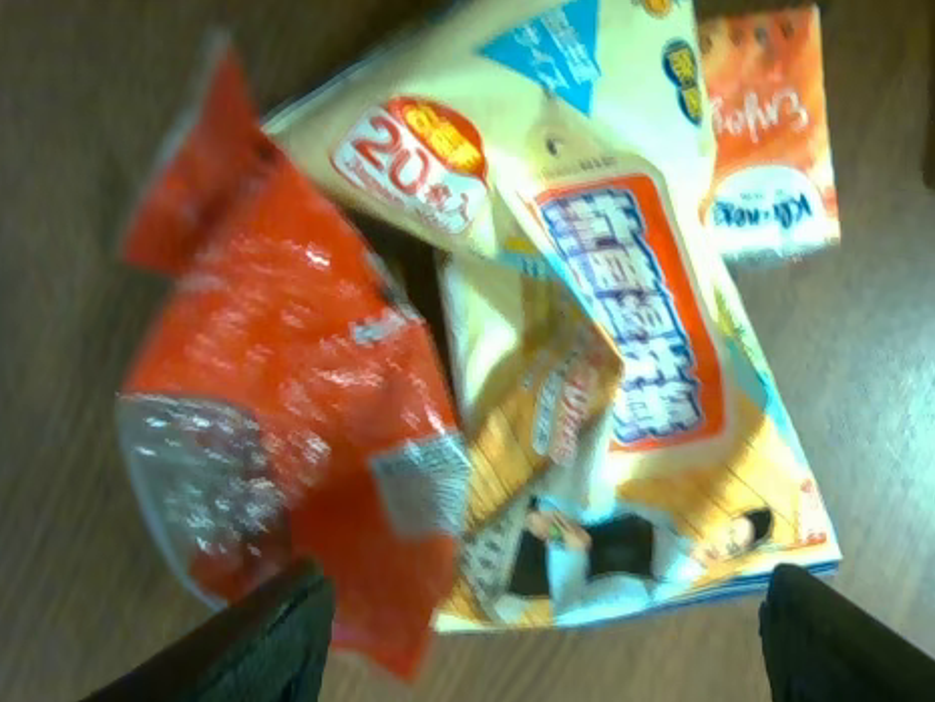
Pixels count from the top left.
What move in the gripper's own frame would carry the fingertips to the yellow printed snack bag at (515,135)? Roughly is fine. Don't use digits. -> Left by one centimetre, up by five centimetres and forward by eleven centimetres.
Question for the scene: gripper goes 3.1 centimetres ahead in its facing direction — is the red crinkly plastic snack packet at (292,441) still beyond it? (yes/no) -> Yes.
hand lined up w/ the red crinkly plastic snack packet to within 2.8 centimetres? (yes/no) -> No.
